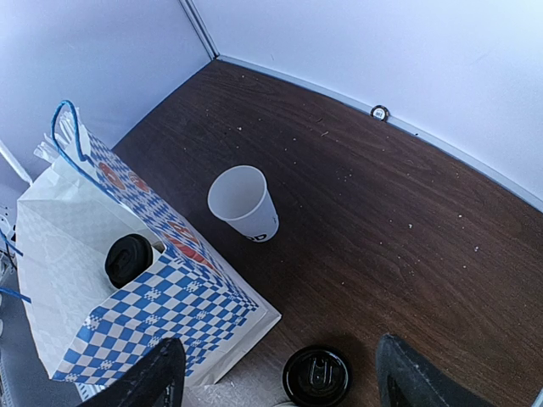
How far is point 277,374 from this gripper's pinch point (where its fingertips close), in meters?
0.323

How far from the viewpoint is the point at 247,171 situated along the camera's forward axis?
1.361 ft

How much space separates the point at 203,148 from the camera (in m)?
0.631

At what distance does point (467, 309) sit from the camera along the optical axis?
1.050 ft

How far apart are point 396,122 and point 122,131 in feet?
2.637

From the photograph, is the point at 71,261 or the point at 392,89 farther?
the point at 392,89

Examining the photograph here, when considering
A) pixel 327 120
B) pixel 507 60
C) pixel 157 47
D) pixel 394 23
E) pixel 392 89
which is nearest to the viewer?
pixel 507 60

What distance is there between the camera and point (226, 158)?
59.0 centimetres

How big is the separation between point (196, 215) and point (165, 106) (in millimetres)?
434

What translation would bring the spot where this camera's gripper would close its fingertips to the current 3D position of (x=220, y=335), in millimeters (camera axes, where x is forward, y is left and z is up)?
(200, 63, -93)

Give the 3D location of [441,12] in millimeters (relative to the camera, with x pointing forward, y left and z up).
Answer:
(292, -229, 262)

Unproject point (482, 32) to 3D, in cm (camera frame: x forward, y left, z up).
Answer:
(26.6, -27.4, 22.4)

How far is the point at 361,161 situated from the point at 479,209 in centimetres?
22.3

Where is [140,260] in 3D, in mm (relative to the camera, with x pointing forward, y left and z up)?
(373, 192, -84)

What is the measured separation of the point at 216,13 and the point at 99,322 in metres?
0.817

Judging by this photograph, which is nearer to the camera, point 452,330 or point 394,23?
point 452,330

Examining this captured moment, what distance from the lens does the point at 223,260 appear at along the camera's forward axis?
433 millimetres

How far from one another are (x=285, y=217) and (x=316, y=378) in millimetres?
260

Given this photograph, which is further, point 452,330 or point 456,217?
point 456,217

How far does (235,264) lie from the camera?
1.516 feet

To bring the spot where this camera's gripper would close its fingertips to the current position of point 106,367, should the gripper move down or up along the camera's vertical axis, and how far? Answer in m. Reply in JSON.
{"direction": "down", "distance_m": 0.085}

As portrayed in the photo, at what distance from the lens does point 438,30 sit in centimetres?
31.8

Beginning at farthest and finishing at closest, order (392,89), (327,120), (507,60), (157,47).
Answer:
(157,47), (327,120), (392,89), (507,60)

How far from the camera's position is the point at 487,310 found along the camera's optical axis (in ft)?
1.010

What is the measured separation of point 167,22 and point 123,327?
88.0 centimetres

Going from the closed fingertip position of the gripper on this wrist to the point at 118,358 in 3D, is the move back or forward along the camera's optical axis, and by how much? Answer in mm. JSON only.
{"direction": "forward", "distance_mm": 100}

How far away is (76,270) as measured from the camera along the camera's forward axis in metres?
0.323
